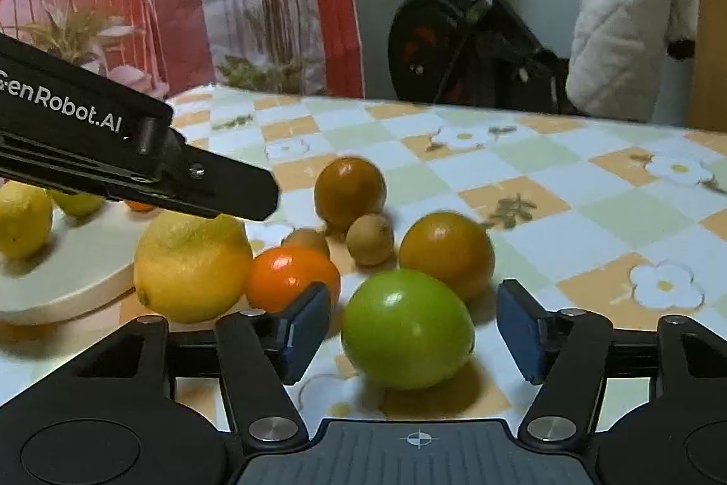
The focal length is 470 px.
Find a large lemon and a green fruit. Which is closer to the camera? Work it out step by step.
Large lemon: pixel (190, 264), depth ≈ 19.4 cm
Green fruit: pixel (409, 333), depth ≈ 15.7 cm
Compare the depths: 15.7 < 19.4
Closer to the camera: green fruit
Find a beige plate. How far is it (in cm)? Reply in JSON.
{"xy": [85, 264], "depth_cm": 25.2}
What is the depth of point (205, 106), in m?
0.56
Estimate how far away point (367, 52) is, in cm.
155.9
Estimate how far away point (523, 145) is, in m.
0.38
